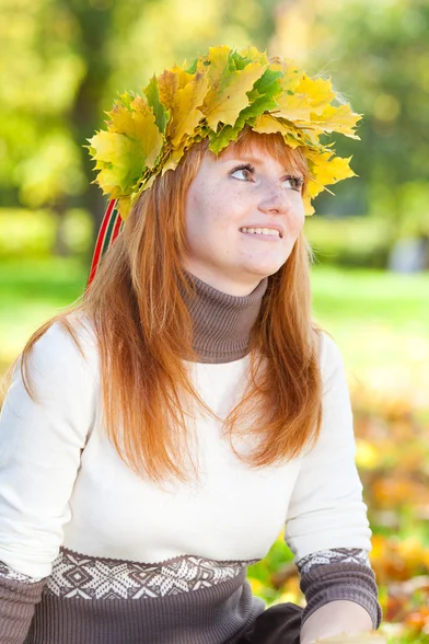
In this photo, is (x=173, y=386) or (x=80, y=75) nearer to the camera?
(x=173, y=386)

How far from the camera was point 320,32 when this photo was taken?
17.2 m

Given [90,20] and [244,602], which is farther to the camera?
[90,20]

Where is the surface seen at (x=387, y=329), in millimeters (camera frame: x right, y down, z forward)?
(1679, 69, 9697)

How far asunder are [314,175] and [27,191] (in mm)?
22340

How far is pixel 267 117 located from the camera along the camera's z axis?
213 cm

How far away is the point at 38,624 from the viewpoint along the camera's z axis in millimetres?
2145

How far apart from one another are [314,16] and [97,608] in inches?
646

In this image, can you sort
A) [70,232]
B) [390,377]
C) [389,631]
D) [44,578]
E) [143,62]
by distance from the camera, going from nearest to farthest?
[44,578] → [389,631] → [390,377] → [143,62] → [70,232]

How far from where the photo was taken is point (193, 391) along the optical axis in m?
2.13

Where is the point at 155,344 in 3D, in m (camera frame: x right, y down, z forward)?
(-0.12, 0.05, 2.12)

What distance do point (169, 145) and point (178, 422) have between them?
0.59m

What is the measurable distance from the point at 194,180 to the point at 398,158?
1494 cm

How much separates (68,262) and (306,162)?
785 inches

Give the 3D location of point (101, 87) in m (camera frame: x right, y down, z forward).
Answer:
(-1.49, -3.08, 13.15)

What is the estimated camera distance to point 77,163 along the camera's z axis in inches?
678

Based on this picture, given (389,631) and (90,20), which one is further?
(90,20)

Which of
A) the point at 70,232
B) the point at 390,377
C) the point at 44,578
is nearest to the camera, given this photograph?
the point at 44,578

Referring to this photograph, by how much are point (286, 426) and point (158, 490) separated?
1.08 feet

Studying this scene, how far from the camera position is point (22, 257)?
25.0 meters

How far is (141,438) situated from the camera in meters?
2.05

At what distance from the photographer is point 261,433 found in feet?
7.23

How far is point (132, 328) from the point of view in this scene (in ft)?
7.04
